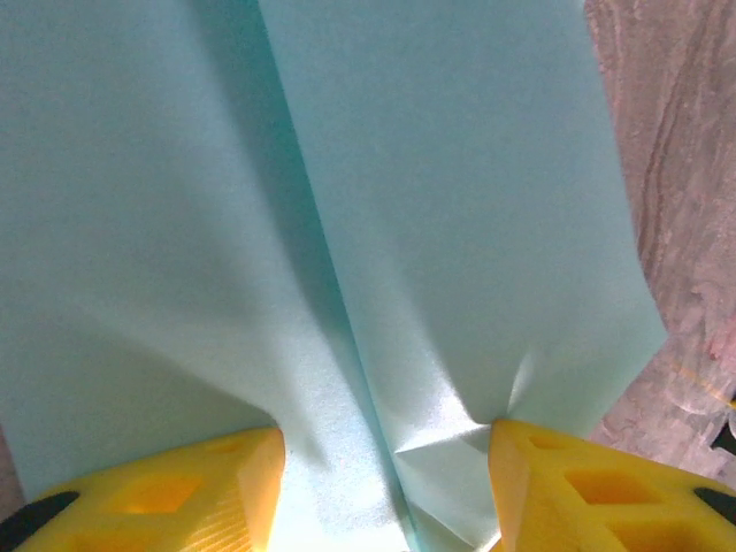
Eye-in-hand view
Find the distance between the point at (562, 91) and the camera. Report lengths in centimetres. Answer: 8.8 centimetres
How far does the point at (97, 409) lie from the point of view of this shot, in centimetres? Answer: 6.7 centimetres
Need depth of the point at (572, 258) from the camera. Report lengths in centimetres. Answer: 10.7 centimetres
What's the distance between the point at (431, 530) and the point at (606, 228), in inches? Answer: 3.8 inches
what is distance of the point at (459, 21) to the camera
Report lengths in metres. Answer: 0.071 metres
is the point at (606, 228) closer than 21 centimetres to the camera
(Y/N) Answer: Y
